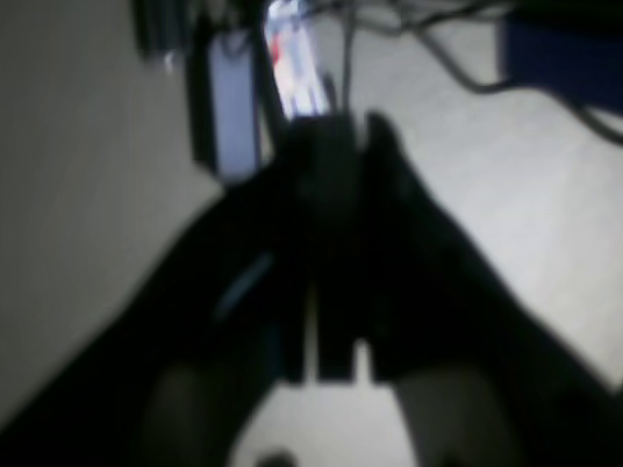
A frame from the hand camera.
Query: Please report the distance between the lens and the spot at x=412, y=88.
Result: approximately 39.3 inches
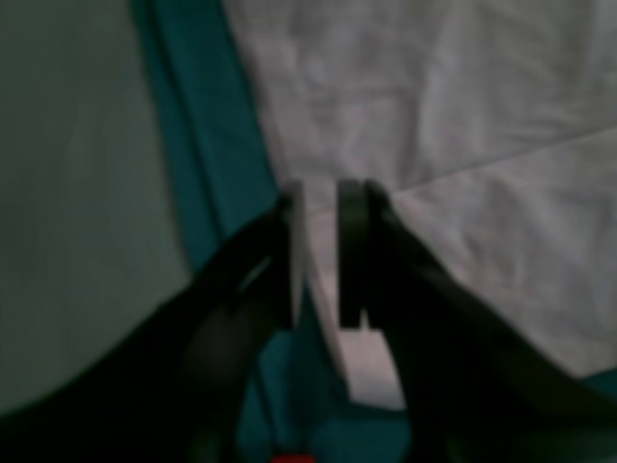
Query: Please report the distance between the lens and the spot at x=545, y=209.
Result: approximately 7.9 inches
